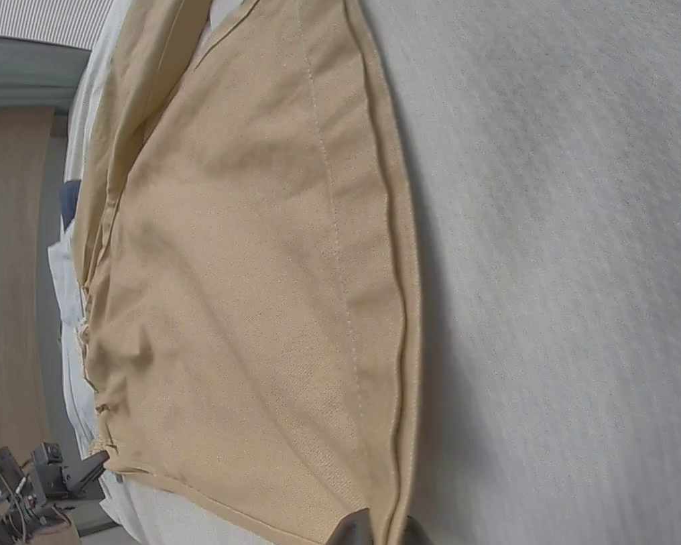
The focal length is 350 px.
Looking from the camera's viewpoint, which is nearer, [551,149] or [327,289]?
[551,149]

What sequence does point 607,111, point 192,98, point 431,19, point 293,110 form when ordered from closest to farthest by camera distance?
1. point 607,111
2. point 431,19
3. point 293,110
4. point 192,98

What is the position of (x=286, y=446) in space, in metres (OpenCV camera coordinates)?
(-0.023, 0.069, 0.129)

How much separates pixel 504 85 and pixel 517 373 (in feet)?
0.212

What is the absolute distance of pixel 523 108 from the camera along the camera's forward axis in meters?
0.067

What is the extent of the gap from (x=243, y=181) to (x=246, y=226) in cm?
2.0

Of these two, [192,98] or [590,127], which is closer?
[590,127]

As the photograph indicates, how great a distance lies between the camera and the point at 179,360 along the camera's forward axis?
0.627 ft

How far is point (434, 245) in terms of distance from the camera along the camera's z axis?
0.280 ft

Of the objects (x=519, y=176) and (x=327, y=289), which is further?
(x=327, y=289)

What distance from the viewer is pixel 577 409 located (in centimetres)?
5.7

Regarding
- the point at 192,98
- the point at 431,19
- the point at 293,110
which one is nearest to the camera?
the point at 431,19

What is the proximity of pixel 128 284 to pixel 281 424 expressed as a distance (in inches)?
7.72

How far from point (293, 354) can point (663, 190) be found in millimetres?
115

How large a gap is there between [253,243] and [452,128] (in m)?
0.089

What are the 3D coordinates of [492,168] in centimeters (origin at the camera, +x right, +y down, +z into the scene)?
(3.3, -2.4, 7.3)

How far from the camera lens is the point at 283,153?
126mm

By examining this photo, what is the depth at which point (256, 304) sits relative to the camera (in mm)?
137

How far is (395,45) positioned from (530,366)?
93 millimetres

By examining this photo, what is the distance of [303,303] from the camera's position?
12.1 centimetres

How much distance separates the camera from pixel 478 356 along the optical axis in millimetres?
75

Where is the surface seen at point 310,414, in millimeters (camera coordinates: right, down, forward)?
(-11, 49, 115)

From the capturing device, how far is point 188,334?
180 millimetres
